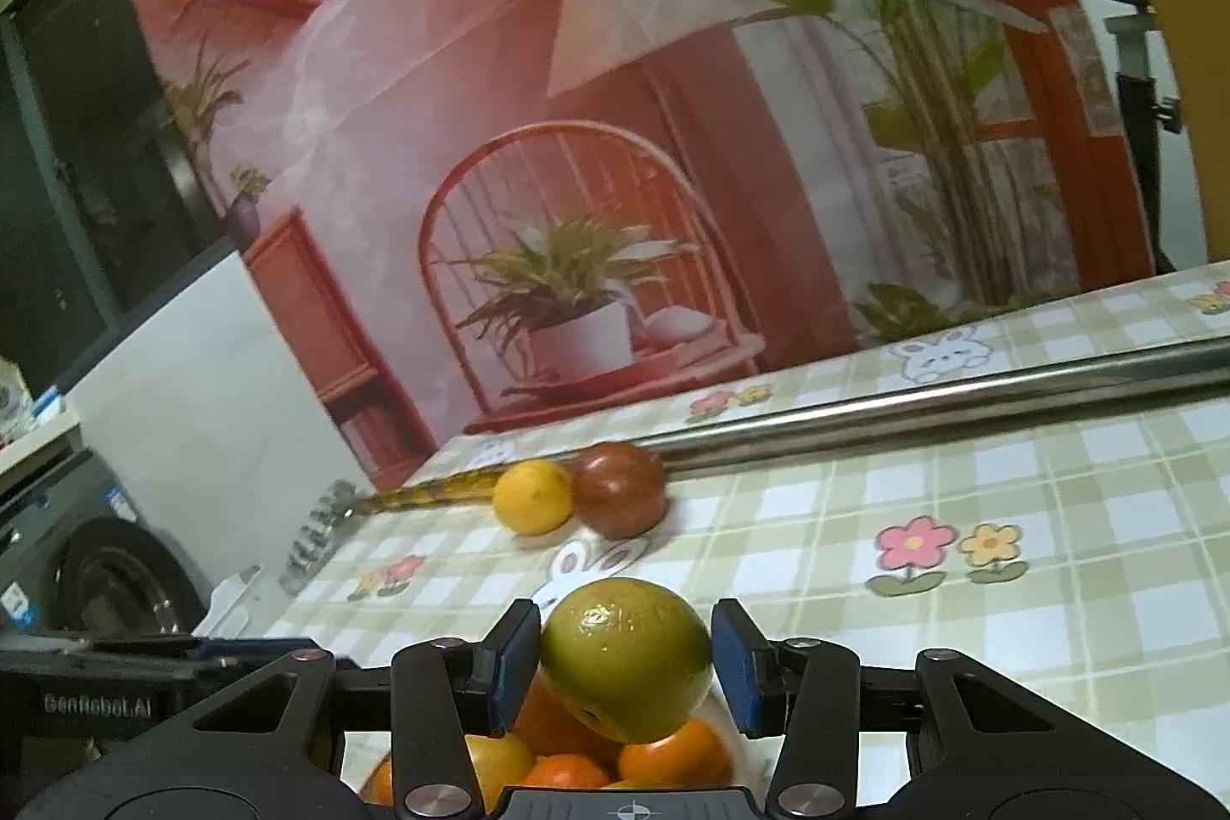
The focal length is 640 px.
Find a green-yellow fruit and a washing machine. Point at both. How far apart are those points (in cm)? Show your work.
Green-yellow fruit: pixel (624, 644), depth ≈ 14.0 cm
Washing machine: pixel (129, 591), depth ≈ 121.8 cm
Offset across the image ≈ 128.6 cm
Depth offset = 121.8 - 14.0 = 107.8 cm
Total distance = √(offset across the image² + depth offset²) = √(128.6² + 107.8²) = 167.8 cm
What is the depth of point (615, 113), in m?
0.640
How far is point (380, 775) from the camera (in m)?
0.249
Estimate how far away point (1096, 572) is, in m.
0.215
